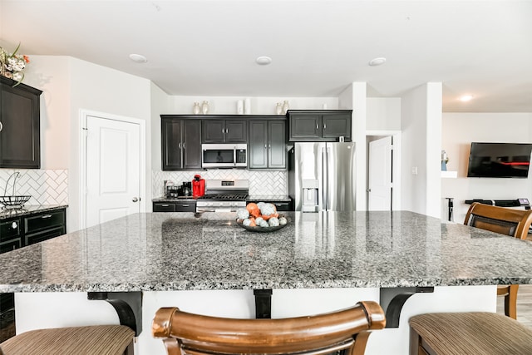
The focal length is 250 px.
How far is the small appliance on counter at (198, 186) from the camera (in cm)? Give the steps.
Edge pixels: (197, 174), (198, 197)
True span ≈ 40.5 cm
Span in pixels = sqrt((198 - 197)^2 + (197 - 174)^2) = 23 px
Distance = focal length * true span / span in pixels = 250 * 40.5 / 23 = 440.2 cm
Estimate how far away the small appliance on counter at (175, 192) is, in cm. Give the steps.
Edge pixels: (165, 191), (182, 191)
True span ≈ 28.6 cm
Span in pixels = 182 - 165 = 17 px
Distance = focal length * true span / span in pixels = 250 * 28.6 / 17 = 420.6 cm
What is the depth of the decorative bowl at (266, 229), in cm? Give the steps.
Edge pixels: (236, 223), (288, 224)
True span ≈ 28.1 cm
Span in pixels = sqrt((288 - 236)^2 + (224 - 223)^2) = 52 px
Distance = focal length * true span / span in pixels = 250 * 28.1 / 52 = 135.1 cm
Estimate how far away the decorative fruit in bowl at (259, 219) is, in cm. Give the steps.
Edge pixels: (236, 219), (287, 219)
True span ≈ 28.9 cm
Span in pixels = 287 - 236 = 51 px
Distance = focal length * true span / span in pixels = 250 * 28.9 / 51 = 141.7 cm
